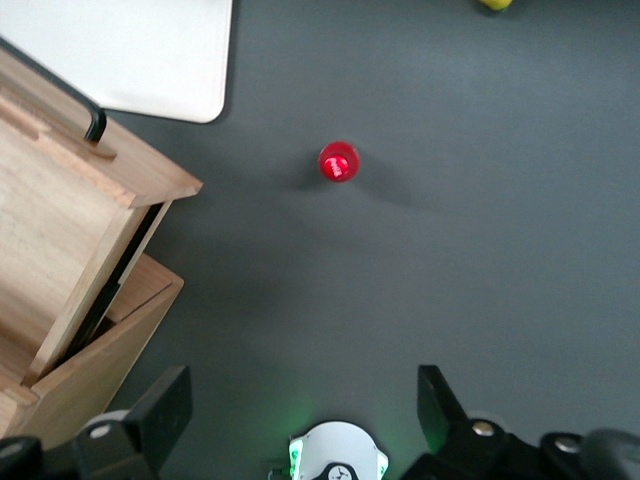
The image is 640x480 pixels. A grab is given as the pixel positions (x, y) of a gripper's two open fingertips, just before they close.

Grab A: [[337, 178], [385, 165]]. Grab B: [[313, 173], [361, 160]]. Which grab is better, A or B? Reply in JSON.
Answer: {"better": "B", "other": "finger_hits_object"}

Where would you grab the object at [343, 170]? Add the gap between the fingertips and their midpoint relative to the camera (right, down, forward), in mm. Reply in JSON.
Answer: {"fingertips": [[332, 144], [347, 188]], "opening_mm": 53, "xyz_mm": [18, -87, 457]}

